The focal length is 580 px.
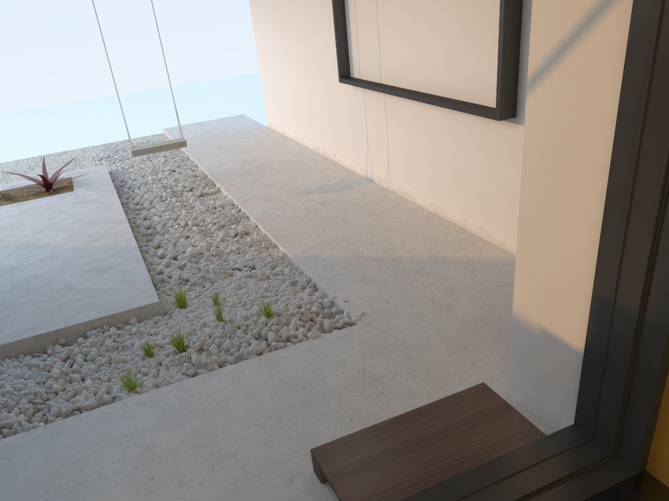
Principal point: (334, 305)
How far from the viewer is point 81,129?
11.7 metres

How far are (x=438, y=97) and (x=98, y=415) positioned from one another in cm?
255

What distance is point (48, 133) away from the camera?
11.7 metres

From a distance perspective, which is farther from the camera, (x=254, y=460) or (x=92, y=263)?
(x=92, y=263)

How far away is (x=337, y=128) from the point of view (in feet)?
16.5

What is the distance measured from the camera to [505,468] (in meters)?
1.73

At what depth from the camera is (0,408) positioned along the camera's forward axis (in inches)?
97.4

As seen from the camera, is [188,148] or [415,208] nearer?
[415,208]

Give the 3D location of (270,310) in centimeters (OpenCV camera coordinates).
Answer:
(-33, 3, 292)

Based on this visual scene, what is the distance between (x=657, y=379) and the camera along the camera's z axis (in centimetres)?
150

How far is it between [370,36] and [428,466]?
3.26 metres

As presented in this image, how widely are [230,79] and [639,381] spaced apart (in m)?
16.4

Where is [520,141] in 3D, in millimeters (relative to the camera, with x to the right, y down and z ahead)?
(956, -844, 2968)

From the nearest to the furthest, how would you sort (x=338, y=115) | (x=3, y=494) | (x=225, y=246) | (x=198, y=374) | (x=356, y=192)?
(x=3, y=494) < (x=198, y=374) < (x=225, y=246) < (x=356, y=192) < (x=338, y=115)

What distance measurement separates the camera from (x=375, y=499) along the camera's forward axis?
172cm

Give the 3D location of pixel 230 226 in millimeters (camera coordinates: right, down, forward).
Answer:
(-767, -577, 4248)

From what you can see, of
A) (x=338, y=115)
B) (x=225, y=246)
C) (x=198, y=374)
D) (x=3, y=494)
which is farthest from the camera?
(x=338, y=115)

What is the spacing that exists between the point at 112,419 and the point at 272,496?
0.83m

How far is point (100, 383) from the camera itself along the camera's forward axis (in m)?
2.60

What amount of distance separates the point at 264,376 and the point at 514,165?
5.69 ft

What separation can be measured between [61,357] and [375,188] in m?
2.66

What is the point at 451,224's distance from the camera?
3747mm

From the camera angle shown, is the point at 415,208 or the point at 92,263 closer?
the point at 92,263
